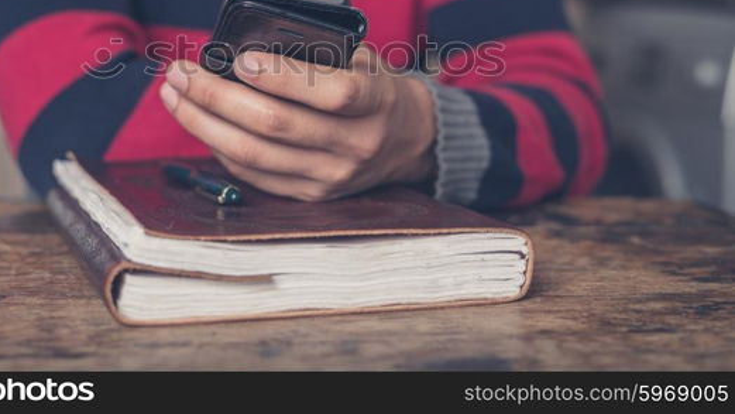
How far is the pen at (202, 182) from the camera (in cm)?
97.7
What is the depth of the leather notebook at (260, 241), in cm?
89.8
